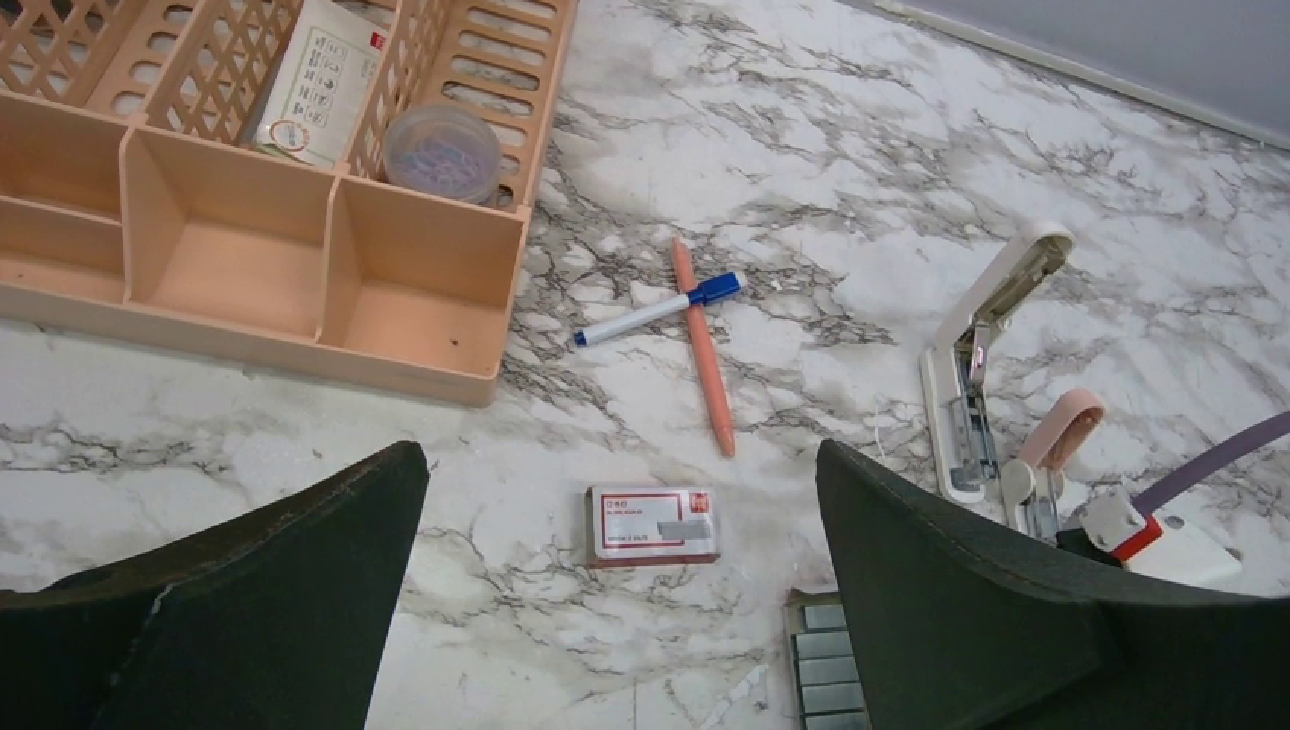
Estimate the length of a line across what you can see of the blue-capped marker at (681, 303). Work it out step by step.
Actual size ≈ 10.8 cm
Opposite edges: (576, 345), (744, 278)
Apparent size = √((744 − 576)² + (345 − 278)²) = 181 px
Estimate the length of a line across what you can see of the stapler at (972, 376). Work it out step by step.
Actual size ≈ 15.8 cm
Opposite edges: (938, 483), (1021, 228)
Apparent size = √((1021 − 938)² + (483 − 228)²) = 268 px
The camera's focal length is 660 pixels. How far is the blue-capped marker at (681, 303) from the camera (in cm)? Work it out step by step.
Depth = focal length × actual size / apparent size = 660 × 10.8 / 181 = 39.4 cm
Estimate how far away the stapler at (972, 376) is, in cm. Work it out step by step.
Depth = focal length × actual size / apparent size = 660 × 15.8 / 268 = 38.9 cm
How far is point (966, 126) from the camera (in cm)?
55.2
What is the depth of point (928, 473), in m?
0.412
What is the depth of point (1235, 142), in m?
0.658
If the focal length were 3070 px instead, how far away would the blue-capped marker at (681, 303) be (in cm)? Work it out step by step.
Depth = focal length × actual size / apparent size = 3070 × 10.8 / 181 = 183.2 cm
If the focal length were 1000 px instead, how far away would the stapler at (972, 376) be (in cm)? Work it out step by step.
Depth = focal length × actual size / apparent size = 1000 × 15.8 / 268 = 59.0 cm
